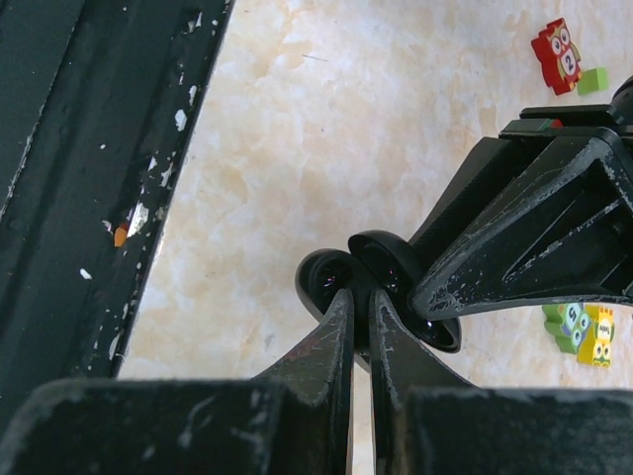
The z-distance from the camera to the red owl block is 44.9 centimeters.
The estimated length of the red owl block is 7.1 centimeters.
In camera coordinates, the green cube located at (592, 83) has a depth of 49.8 centimeters.
As the crow flies, the red owl block located at (555, 48) to the green cube located at (592, 83) is 8.3 centimeters.
